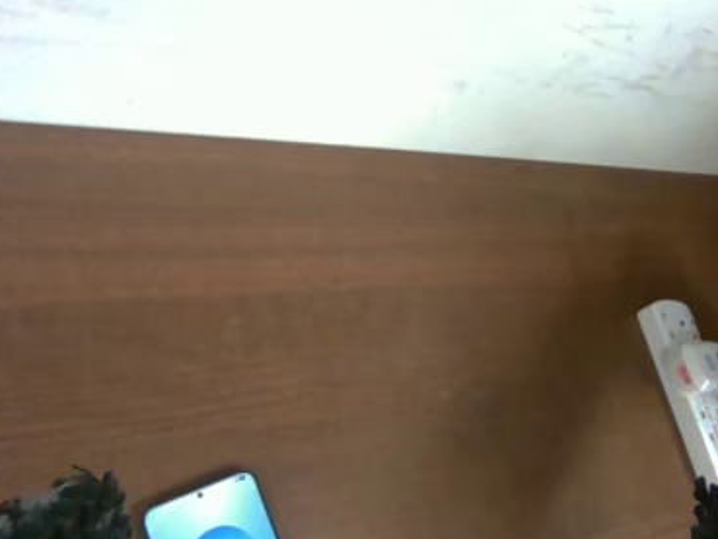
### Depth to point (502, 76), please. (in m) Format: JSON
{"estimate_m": 0.565}

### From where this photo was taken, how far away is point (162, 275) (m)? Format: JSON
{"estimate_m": 0.488}

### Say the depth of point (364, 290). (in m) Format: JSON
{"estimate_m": 0.547}

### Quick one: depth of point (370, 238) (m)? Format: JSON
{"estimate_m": 0.574}

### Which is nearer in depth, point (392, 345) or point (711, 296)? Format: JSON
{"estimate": "point (392, 345)"}

